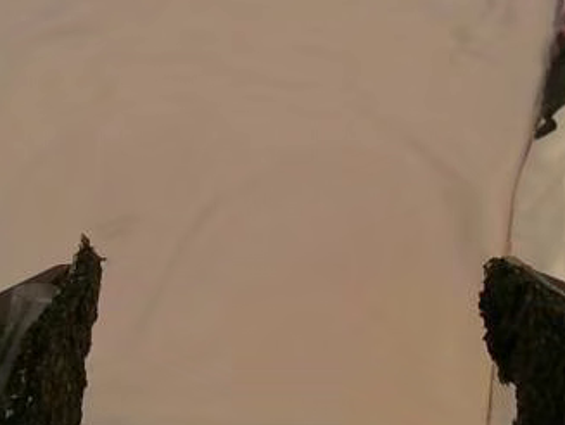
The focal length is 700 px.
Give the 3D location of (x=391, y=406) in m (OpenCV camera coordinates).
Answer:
(0.059, 0.107, 0.391)

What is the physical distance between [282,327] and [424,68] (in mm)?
240

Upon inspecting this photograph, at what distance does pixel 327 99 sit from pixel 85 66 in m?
0.189

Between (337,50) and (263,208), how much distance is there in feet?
0.525

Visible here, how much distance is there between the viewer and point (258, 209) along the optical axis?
1.512 feet

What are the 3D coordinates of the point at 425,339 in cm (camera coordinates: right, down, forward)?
(8.2, 7.3, 41.1)

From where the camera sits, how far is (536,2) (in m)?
0.579

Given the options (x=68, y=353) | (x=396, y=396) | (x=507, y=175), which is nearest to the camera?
(x=68, y=353)

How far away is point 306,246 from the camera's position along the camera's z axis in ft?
1.463

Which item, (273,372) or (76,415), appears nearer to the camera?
(76,415)

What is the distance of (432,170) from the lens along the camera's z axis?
480 mm

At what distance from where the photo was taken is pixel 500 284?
0.113 m

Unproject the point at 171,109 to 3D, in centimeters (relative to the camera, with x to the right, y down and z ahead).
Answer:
(-8.2, -7.5, 51.0)

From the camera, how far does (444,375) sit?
1.307 ft

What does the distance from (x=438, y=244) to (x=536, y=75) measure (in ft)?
0.566

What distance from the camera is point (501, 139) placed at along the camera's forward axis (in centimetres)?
49.5

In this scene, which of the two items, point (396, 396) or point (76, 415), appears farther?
point (396, 396)

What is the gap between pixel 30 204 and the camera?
1.511 ft

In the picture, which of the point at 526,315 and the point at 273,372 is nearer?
the point at 526,315

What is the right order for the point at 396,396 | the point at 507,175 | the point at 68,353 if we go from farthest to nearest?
1. the point at 507,175
2. the point at 396,396
3. the point at 68,353

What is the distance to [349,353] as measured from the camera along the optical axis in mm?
407

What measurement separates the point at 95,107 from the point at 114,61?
5.0 cm

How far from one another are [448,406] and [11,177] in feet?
1.043
